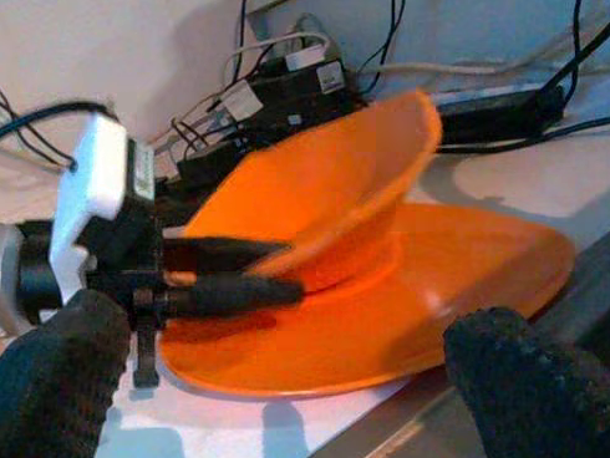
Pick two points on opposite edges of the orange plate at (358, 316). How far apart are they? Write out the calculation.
Real size ≈ 19.6 cm
Opposite edges: (215, 389), (537, 225)
Size in pixels = √((537 − 215)² + (389 − 225)²) = 361 px
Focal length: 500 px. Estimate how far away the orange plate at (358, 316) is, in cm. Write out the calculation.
Depth = focal length × real size ÷ size in pixels = 500 × 19.6 ÷ 361 = 27.1 cm
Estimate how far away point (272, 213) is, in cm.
34.8
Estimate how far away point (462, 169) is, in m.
0.434
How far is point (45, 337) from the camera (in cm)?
7.7
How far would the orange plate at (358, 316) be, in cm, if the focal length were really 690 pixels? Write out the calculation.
Depth = focal length × real size ÷ size in pixels = 690 × 19.6 ÷ 361 = 37.5 cm
